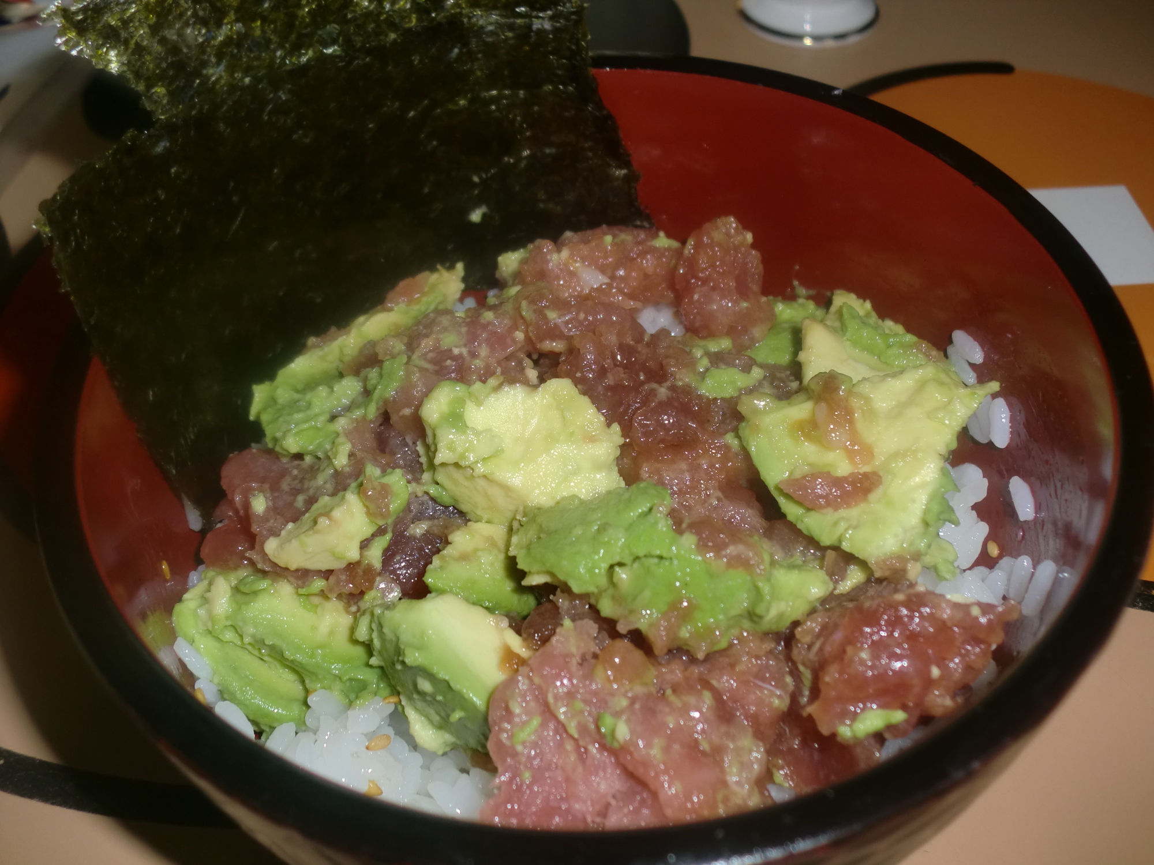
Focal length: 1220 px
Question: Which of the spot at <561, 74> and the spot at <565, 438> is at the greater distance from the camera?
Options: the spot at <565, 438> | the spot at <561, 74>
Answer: the spot at <561, 74>

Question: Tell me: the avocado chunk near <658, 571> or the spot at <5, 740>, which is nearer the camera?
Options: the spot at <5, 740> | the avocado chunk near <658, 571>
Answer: the avocado chunk near <658, 571>

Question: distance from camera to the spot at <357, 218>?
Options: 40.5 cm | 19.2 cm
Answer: 19.2 cm

